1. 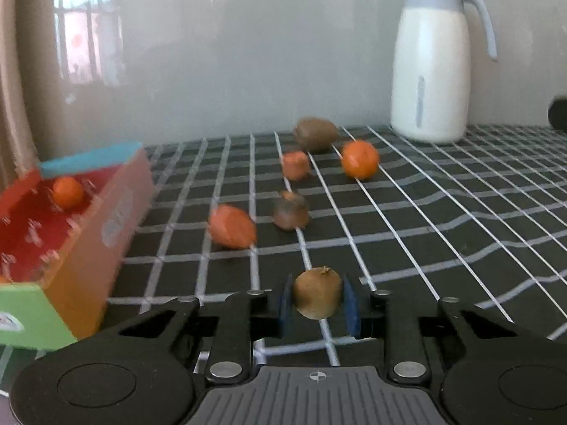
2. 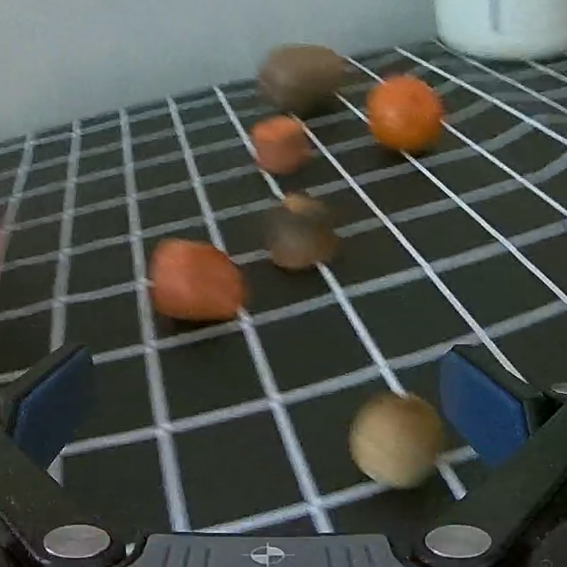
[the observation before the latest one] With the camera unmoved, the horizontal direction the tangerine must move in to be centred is right.
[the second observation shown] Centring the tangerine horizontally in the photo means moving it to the left.
